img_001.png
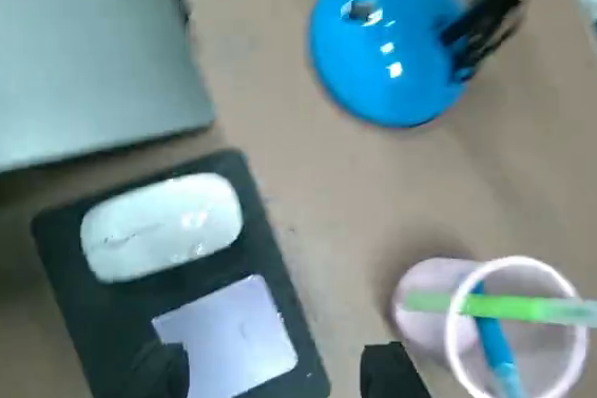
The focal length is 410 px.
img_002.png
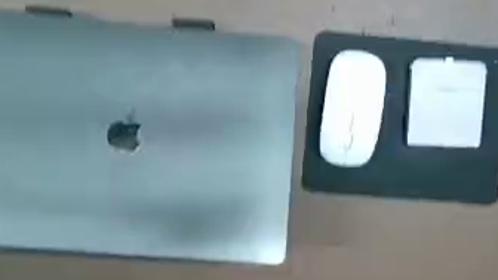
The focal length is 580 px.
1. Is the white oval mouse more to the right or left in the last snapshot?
right
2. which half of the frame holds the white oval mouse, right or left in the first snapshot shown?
left
